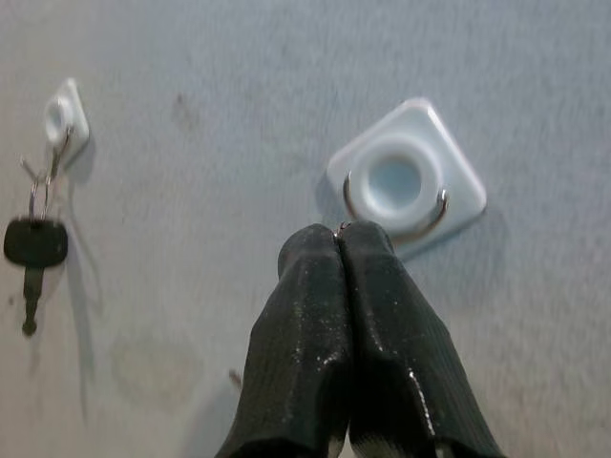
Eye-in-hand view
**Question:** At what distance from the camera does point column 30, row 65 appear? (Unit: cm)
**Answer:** 27.0 cm

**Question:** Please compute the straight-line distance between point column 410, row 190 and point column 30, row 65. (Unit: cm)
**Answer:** 28.8 cm

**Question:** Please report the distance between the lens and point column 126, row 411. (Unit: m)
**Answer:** 0.224 m

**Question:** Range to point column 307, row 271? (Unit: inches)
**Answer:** 2.8 in

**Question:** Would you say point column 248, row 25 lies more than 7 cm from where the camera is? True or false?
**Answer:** true

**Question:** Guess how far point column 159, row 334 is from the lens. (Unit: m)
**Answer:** 0.203 m

